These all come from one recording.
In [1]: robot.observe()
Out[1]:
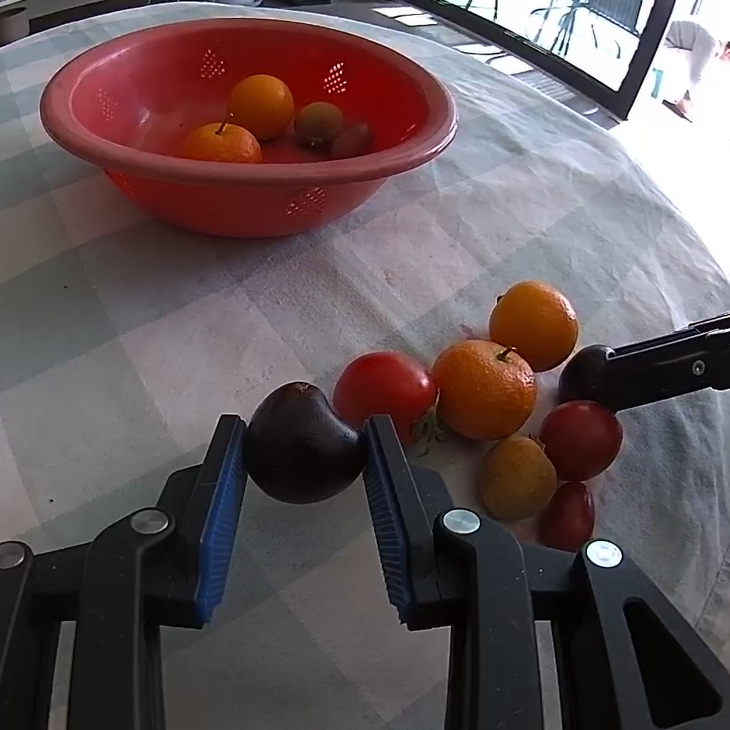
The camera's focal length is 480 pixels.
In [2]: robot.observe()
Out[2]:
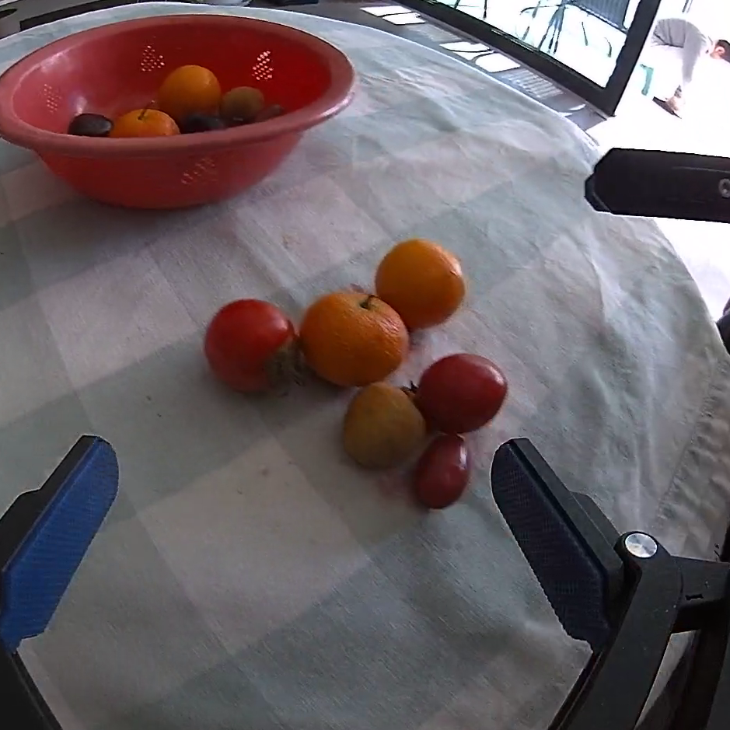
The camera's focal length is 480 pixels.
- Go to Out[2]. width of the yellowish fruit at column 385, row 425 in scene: 2.7 centimeters
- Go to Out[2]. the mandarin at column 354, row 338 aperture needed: 3.6 centimeters
